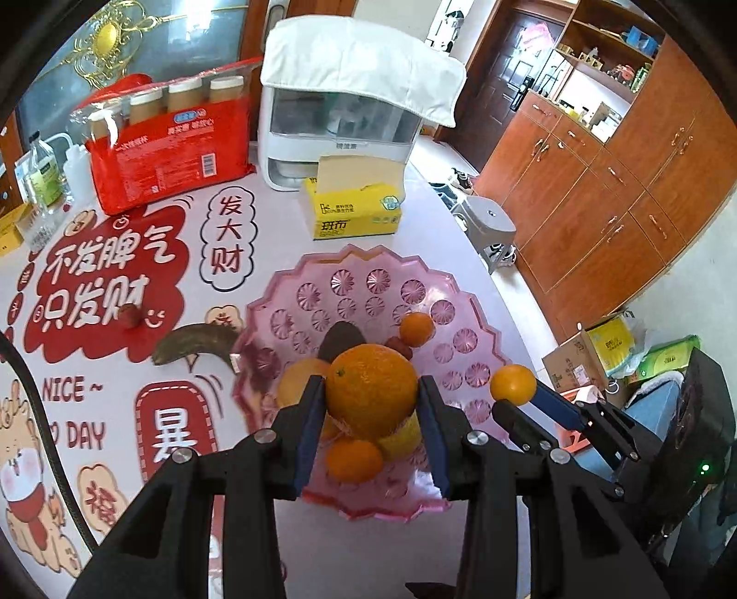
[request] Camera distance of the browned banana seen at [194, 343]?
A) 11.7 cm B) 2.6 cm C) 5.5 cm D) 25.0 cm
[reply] D
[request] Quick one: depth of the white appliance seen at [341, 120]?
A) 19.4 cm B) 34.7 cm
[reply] B
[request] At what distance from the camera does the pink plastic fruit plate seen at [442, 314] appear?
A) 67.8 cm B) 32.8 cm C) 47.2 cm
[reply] B
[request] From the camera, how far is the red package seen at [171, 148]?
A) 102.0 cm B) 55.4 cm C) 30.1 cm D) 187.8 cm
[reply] C
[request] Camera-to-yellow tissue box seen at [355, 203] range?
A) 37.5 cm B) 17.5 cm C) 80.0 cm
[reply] A
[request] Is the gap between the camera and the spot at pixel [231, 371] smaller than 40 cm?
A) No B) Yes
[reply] B
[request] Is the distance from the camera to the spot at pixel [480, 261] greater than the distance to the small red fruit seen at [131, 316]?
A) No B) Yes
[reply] B
